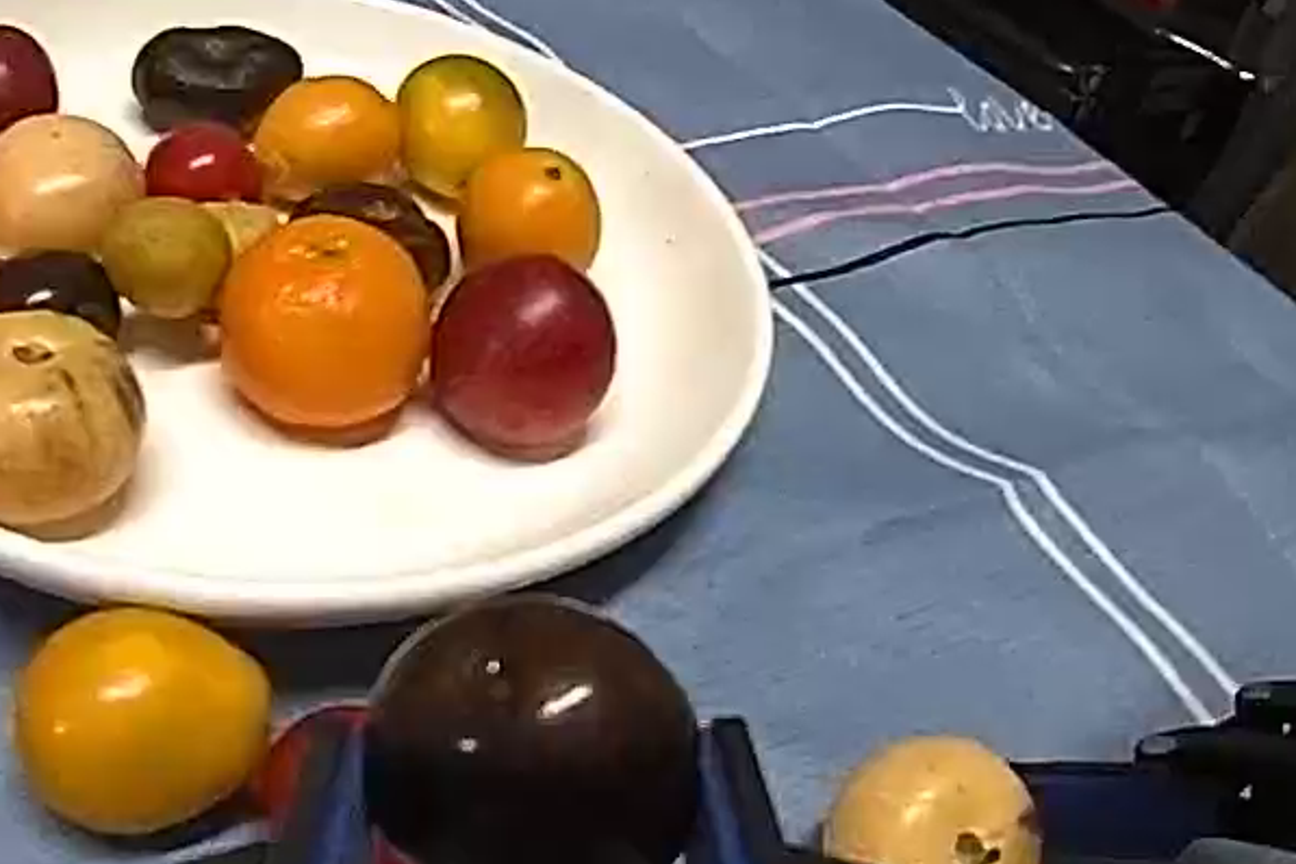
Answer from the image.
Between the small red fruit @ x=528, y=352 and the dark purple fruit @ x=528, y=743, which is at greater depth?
small red fruit

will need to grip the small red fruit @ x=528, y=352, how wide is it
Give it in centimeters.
3.9

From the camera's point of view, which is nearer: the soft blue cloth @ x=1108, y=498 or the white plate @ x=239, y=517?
white plate

